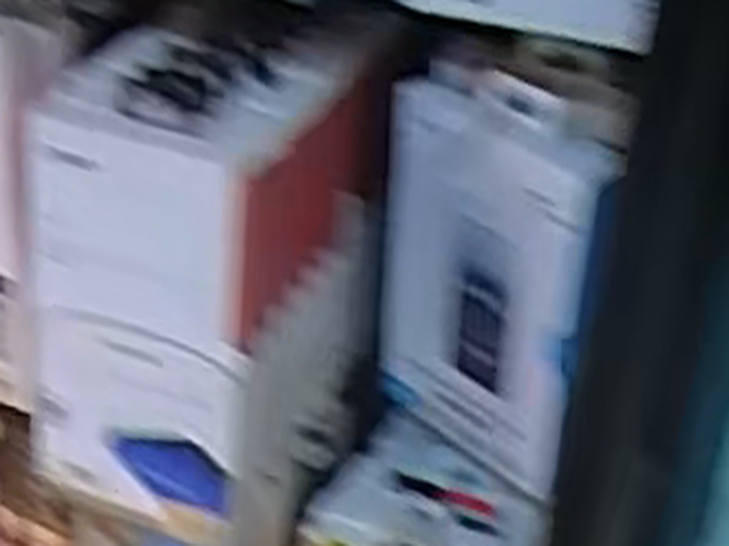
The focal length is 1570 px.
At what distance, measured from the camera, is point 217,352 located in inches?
29.60

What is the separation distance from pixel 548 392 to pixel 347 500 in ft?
0.513

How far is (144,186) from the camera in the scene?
724 millimetres

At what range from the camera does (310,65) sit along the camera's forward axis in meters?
0.817

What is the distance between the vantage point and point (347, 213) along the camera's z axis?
0.872 m

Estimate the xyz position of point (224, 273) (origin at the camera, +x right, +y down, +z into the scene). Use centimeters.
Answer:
(-6.7, 0.0, 75.4)

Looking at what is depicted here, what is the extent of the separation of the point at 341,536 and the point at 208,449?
0.395ft

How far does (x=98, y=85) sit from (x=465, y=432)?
27.3cm

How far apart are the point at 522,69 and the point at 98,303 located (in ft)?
0.787

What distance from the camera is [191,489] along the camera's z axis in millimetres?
794

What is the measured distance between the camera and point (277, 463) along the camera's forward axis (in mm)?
905

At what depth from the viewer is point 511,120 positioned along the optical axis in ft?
2.583

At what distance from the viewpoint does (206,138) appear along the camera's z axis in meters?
0.741

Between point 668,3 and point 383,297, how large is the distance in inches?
12.15

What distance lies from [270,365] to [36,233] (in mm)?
139

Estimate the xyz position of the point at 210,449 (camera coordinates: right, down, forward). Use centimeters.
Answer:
(-7.7, 8.9, 78.6)

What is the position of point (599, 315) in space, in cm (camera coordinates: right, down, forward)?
(12.4, 2.2, 82.6)

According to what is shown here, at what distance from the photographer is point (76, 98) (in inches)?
30.14
